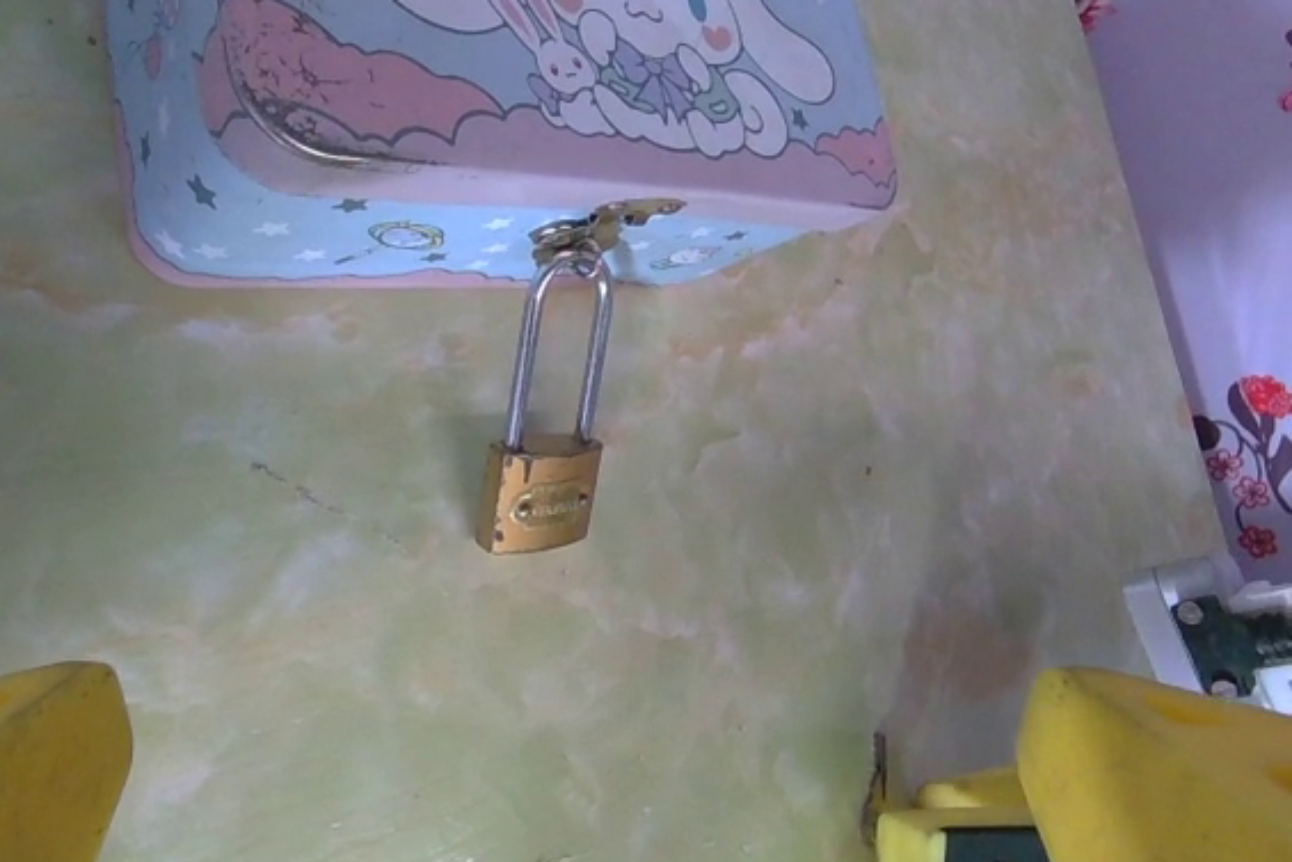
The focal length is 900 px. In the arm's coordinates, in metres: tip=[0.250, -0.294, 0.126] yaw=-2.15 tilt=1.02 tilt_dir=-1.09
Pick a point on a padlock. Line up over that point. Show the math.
Padlock: at (540, 490)
Going straight down, the gripper lands at: (223, 663)
Offset right in the picture ≈ 0.063 m
Offset up in the picture ≈ 0.041 m
Picture right, in the arm's axes = (cos(yaw), sin(yaw)) = (cos(-2.15), sin(-2.15)) = (-0.547, -0.837)
Picture up, in the arm's axes = (-sin(yaw), cos(yaw)) = (0.837, -0.547)
Move = offset right * picture right + offset up * picture up = 0.063 * (-0.547, -0.837) + 0.041 * (0.837, -0.547) = (0.000, -0.075) m
Target = tip + move = (0.250, -0.294) + (0.000, -0.075) = (0.250, -0.369) m
Length of the move = sqrt(0.000^2 + (-0.075)^2) = 0.075 m
Already lined up (within 0.02 m)? 0.075 >= 0.02, so no
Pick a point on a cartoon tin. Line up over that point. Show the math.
Cartoon tin: at (515, 33)
Going straight down, the gripper lands at: (223, 663)
Offset right in the picture ≈ 0.013 m
Offset up in the picture ≈ 0.109 m
Picture right, in the arm's axes = (cos(yaw), sin(yaw)) = (cos(-2.15), sin(-2.15)) = (-0.547, -0.837)
Picture up, in the arm's axes = (-sin(yaw), cos(yaw)) = (0.837, -0.547)
Move = offset right * picture right + offset up * picture up = 0.013 * (-0.547, -0.837) + 0.109 * (0.837, -0.547) = (0.084, -0.071) m
Target = tip + move = (0.250, -0.294) + (0.084, -0.071) = (0.334, -0.365) m
Length of the move = sqrt(0.084^2 + (-0.071)^2) = 0.110 m
Already lined up (within 0.02 m)? 0.110 >= 0.02, so no
